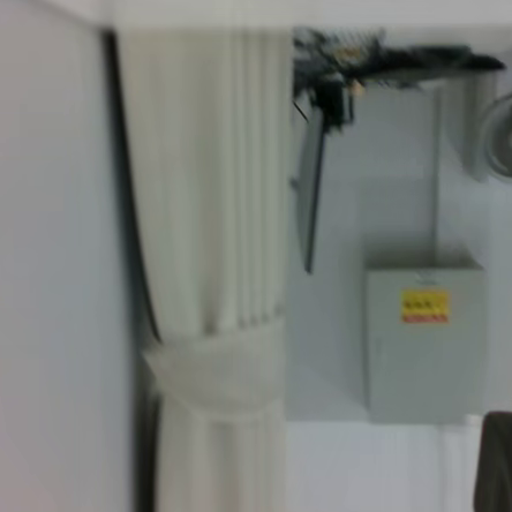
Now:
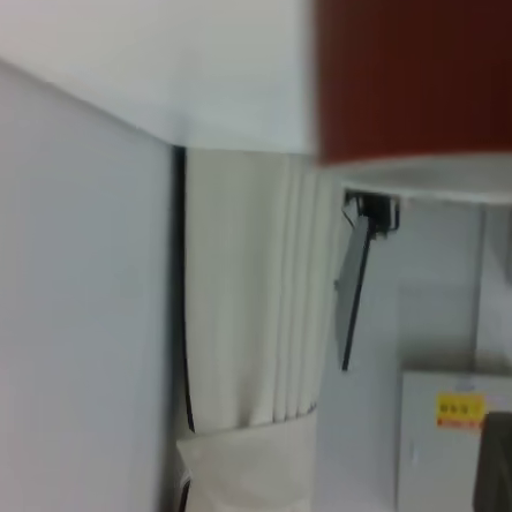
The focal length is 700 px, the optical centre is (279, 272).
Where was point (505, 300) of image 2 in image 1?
[464, 192]
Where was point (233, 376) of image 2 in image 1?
[195, 285]
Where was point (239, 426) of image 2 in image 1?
[205, 333]
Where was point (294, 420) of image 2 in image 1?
[261, 325]
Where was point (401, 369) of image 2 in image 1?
[365, 268]
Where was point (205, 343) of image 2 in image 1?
[163, 253]
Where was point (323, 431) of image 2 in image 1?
[292, 334]
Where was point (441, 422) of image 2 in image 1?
[406, 318]
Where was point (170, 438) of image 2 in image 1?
[136, 347]
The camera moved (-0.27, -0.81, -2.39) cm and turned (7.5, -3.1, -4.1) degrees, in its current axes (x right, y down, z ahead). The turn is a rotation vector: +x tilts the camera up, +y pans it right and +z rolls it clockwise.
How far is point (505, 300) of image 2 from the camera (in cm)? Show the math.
Match in image 1: (464, 192)
Lens distortion: small
Corrected for the turn = (464, 192) rotated by (-7.5, 3.1, 4.1) degrees = (506, 298)
Disparity in y = 298 - 300 = -2 px, too small to triangulate
Depth ~ 289.2 cm
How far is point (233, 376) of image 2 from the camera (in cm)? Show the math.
Match in image 1: (195, 285)
Lens distortion: small
Corrected for the turn = (195, 285) rotated by (-7.5, 3.1, 4.1) degrees = (229, 372)
Disparity in x = 229 - 233 = -4 px, too small to triangulate
Depth ~ 73.7 cm
